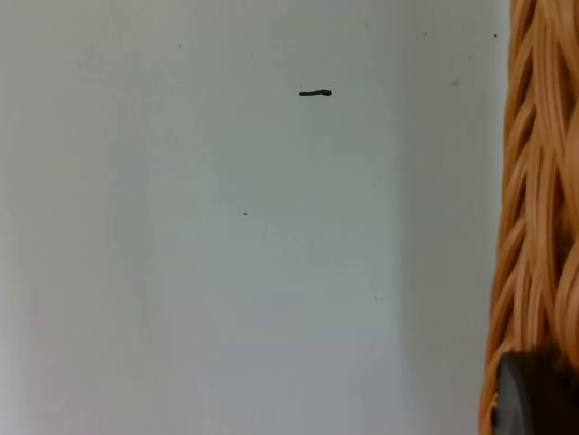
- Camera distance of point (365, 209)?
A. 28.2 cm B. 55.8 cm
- A. 28.2 cm
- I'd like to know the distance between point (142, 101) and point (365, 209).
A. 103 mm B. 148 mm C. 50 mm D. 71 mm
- A. 103 mm
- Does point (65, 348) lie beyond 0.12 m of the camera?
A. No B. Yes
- B. Yes
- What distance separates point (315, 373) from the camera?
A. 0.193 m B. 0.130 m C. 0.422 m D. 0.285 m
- D. 0.285 m
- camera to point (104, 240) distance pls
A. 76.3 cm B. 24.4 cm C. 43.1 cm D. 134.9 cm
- B. 24.4 cm
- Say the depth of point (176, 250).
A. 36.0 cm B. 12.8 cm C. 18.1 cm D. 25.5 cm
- D. 25.5 cm
